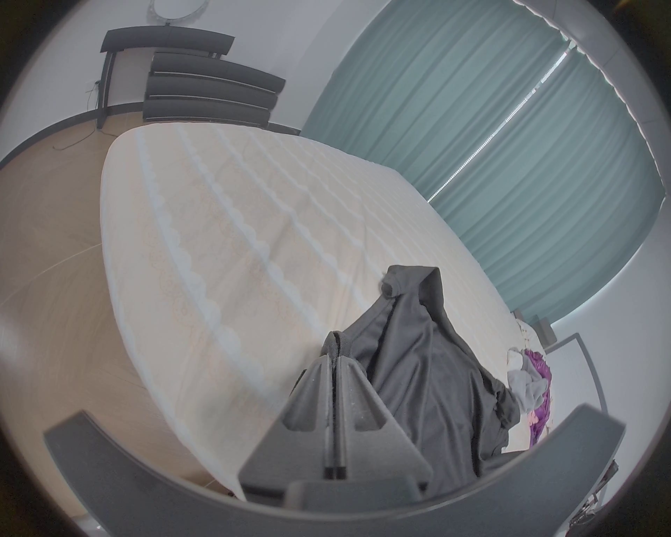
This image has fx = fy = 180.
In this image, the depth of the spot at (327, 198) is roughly 0.339 m.
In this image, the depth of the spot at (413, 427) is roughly 0.149 m.
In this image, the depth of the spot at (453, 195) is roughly 1.264 m.
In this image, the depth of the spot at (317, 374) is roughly 0.077 m.
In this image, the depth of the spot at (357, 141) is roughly 1.555 m.
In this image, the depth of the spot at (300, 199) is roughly 0.285 m.
